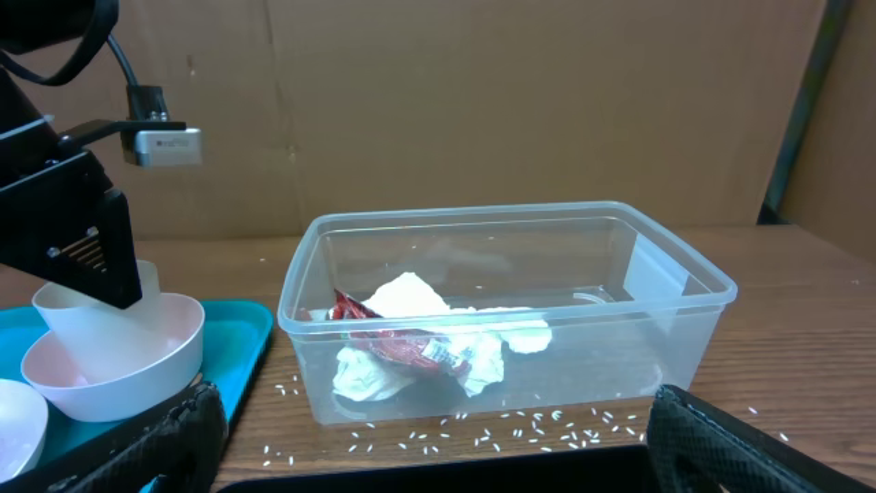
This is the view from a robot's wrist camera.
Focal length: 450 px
Q1. If the cup seen at (114,341) were slid straight toward the red wrapper seen at (412,348), would it move right or left across the image?
A1. Right.

Q2. For someone standing in front of the camera and facing it, is the cup seen at (114,341) to their right or left?
A2. Right.

Q3. Want the white bowl seen at (107,401) farther from the image centre? Push it from which side, right or left?
A3. Right.

